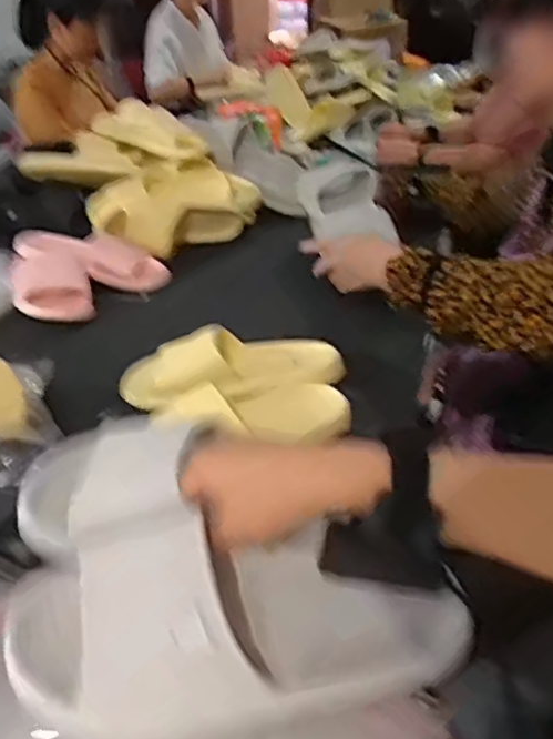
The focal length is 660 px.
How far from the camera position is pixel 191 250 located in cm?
118.0

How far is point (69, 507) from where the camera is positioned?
1.420 feet

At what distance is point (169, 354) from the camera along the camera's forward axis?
77.7cm

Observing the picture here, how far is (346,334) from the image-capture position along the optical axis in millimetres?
1092

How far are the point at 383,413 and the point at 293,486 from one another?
2.547 ft

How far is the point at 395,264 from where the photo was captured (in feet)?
2.64

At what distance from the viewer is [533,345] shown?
73.0 centimetres

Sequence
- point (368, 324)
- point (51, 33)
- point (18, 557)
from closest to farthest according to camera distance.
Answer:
point (18, 557), point (368, 324), point (51, 33)

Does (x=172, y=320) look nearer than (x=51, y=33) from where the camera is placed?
Yes

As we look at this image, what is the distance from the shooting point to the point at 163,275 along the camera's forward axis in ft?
3.51

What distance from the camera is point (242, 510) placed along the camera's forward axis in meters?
0.37

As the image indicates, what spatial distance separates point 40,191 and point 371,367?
2.492 ft

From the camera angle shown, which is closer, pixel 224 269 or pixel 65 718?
pixel 65 718

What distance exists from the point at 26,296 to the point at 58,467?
573mm

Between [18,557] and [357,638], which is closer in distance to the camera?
[357,638]

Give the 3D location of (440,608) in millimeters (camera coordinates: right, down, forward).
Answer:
(95, 140, 395)

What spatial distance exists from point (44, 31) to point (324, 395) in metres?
1.67

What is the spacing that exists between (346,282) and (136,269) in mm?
339

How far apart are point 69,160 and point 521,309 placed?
33.27 inches

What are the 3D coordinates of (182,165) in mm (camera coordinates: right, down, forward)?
(-177, -380, 1222)

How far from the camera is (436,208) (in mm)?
1235

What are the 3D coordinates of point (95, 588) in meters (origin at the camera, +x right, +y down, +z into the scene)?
(-0.102, 0.123, 0.365)

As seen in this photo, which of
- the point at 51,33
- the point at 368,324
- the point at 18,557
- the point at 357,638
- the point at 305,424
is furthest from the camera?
the point at 51,33
